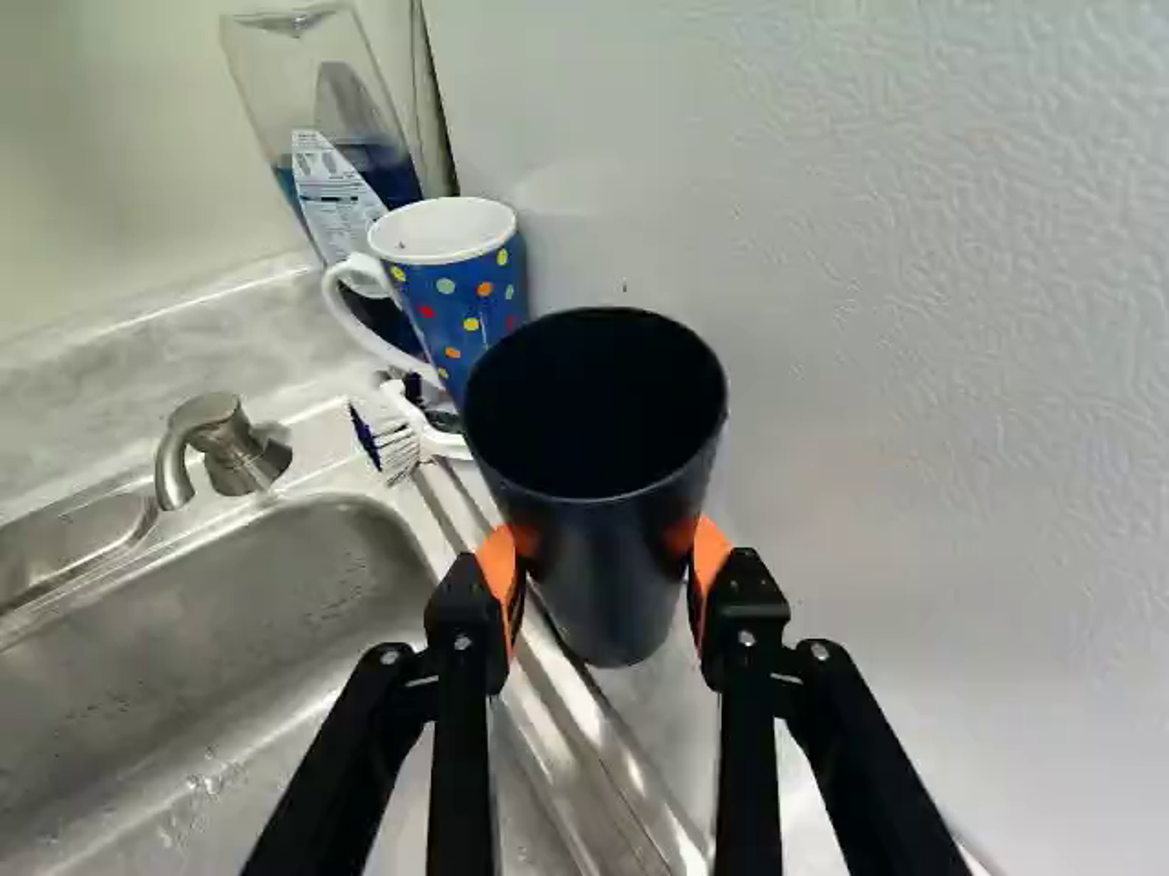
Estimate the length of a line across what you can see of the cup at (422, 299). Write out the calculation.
Physical size ≈ 13.8 cm
Opposite edges: (380, 355), (496, 202)
Size in the image = √((496 - 380)² + (355 - 202)²) = 192 px
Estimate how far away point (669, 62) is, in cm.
14.4
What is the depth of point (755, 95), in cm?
12.6
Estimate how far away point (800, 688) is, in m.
0.12
